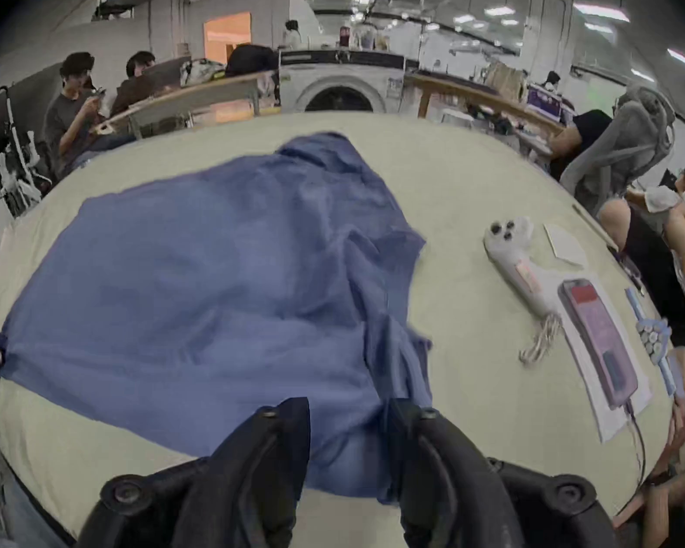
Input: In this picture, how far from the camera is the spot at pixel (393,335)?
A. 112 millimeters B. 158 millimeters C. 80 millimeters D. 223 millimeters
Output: B
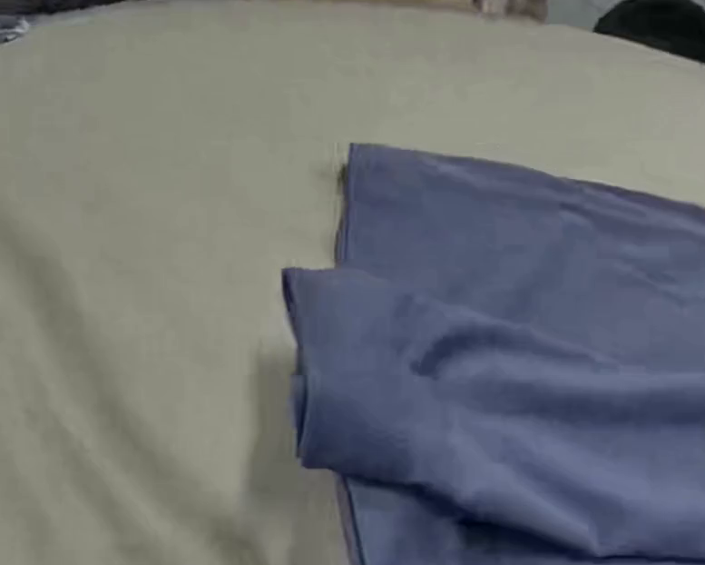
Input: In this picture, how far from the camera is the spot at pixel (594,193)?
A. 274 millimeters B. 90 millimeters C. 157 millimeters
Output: A
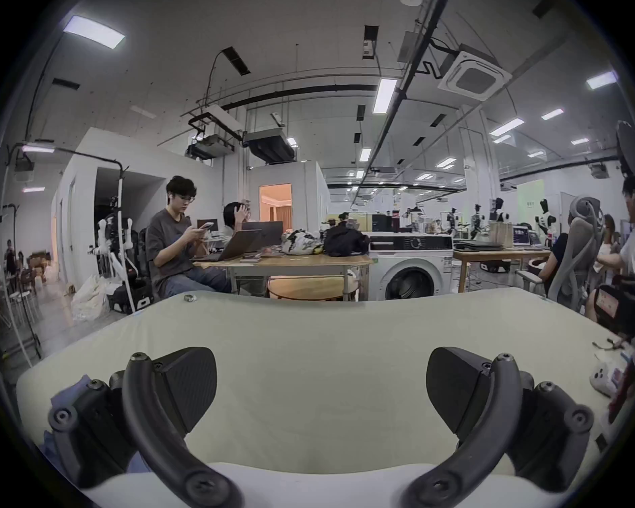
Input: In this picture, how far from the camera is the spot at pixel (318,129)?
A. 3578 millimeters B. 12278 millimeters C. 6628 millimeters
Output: C
